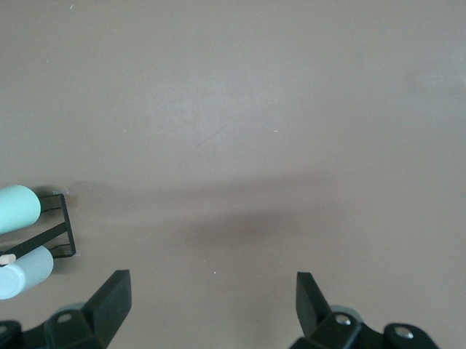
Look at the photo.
Going 15 cm along the direction the fingers point: short of the light blue cup at (20, 205) still? yes
If I wanted my jaws lined up with the light blue cup at (20, 205), how far would I slide sideways in centimeters? Use a full sentence. Taken left-right from the claw, the light blue cup at (20, 205) is located 33 cm to the left.
